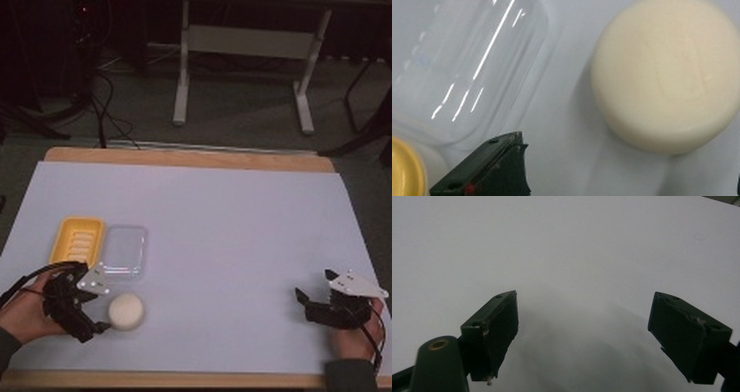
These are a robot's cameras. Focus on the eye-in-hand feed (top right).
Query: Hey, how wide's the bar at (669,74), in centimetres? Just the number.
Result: 6.4
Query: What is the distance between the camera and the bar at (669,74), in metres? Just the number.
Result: 0.106
